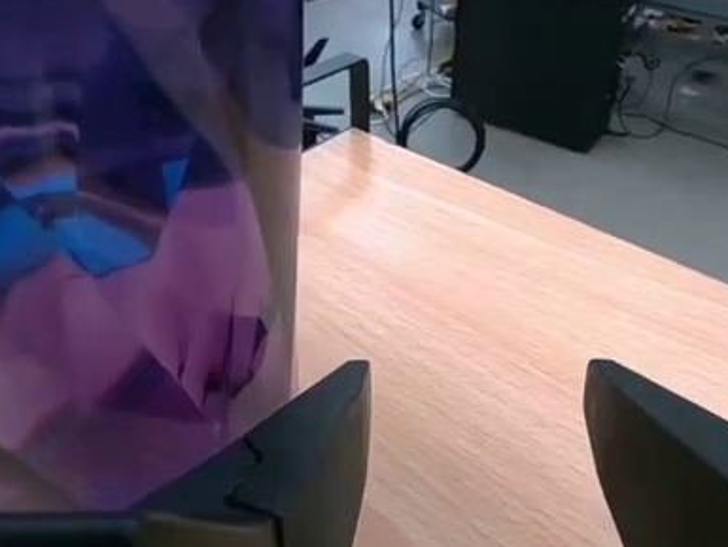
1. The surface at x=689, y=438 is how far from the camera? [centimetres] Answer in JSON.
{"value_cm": 7.1}
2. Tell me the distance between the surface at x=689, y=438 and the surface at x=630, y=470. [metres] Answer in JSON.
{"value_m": 0.016}
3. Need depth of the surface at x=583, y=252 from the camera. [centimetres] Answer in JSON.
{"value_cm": 21.1}
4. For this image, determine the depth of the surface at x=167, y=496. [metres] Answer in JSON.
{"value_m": 0.062}
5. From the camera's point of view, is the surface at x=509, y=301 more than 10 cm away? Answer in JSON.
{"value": true}
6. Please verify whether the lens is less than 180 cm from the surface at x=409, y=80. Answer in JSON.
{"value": false}
